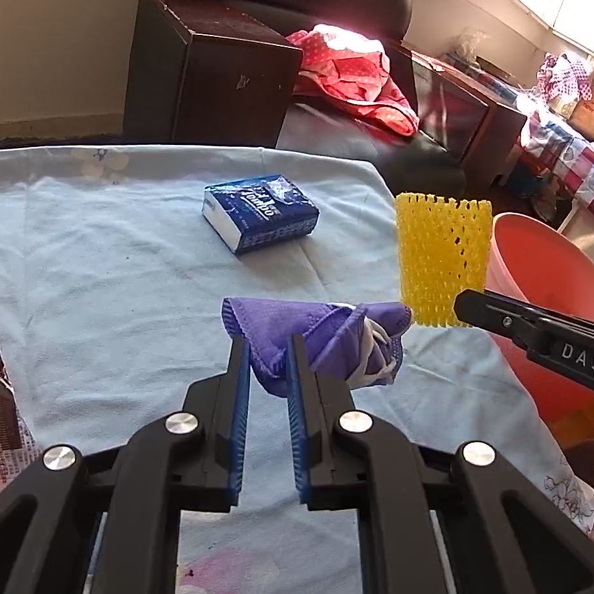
When painting this scene from back to front, would the purple face mask be painted before the blue tissue pack?
[1] yes [2] no
[2] no
Towing the purple face mask and the blue tissue pack away from the lens together, is the purple face mask the trailing one?
[1] no [2] yes
[2] yes
Held up as a printed transparency and seen from its printed side, which side of the purple face mask would the blue tissue pack be on, right or left?
[1] left [2] right
[1] left
Measuring horizontal pixel position from the image's left edge, is the blue tissue pack nearer to that edge than the purple face mask?
[1] no [2] yes
[2] yes
After rotating the image 180 degrees, would the purple face mask be shown higher than the blue tissue pack?
[1] yes [2] no
[1] yes
Suppose the image is mirrored top-to-bottom; is the purple face mask then positioned higher in it than the blue tissue pack?
[1] yes [2] no
[1] yes
